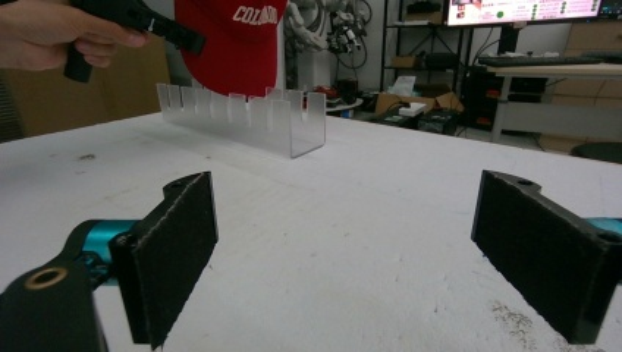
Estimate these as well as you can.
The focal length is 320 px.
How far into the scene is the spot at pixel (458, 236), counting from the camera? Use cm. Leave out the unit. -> 22.5
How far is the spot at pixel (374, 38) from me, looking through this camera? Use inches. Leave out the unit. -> 129.7
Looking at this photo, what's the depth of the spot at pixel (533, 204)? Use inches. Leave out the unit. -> 3.0
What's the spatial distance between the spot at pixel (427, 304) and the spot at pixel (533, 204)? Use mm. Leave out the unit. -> 112
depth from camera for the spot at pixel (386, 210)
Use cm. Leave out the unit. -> 26.1
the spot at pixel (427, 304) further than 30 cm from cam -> No
